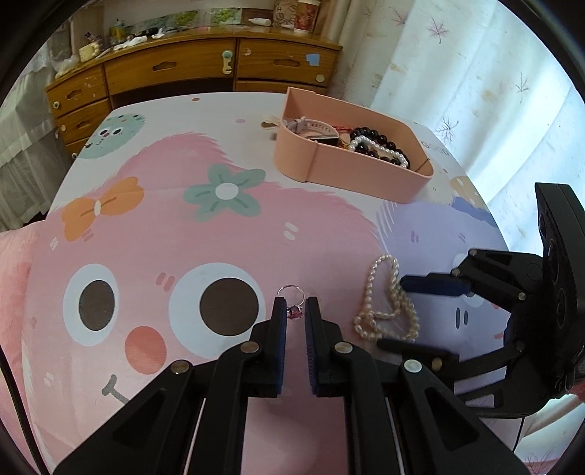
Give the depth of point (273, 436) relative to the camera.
10.7 cm

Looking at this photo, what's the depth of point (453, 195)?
27.5 cm

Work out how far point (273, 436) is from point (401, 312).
13.6 cm

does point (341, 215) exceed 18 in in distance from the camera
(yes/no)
no

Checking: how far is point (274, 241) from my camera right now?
17.8 cm

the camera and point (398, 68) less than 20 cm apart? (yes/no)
no

